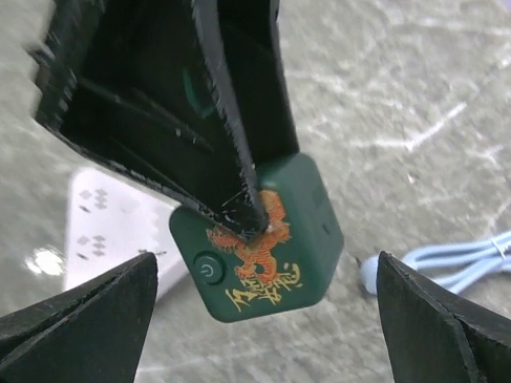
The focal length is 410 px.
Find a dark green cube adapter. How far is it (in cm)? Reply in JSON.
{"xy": [276, 273], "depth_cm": 16.4}
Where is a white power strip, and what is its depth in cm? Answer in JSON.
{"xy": [118, 222], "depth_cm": 33.8}
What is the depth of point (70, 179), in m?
0.390
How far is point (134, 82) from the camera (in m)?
0.141
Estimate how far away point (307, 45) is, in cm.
48.5
